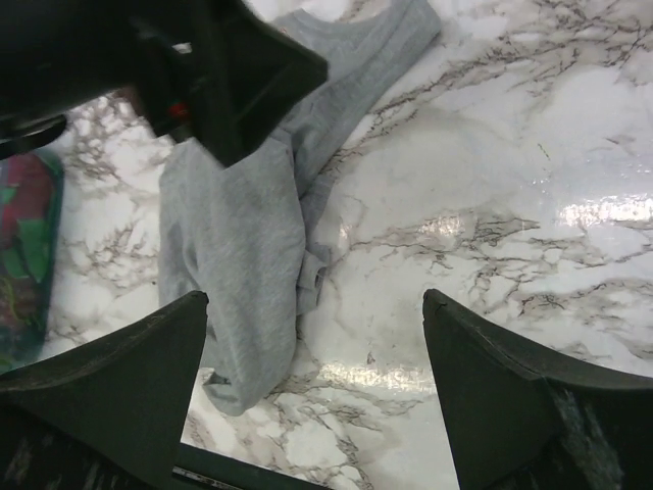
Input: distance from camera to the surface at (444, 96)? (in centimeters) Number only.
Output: 29.2
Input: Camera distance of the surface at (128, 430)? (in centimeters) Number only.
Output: 9.1
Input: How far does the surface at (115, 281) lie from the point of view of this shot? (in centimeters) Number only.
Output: 46.9
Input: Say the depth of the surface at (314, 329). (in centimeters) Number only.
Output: 33.6
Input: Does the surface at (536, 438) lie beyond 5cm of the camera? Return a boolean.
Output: True
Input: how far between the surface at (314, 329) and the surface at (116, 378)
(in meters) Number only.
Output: 0.255
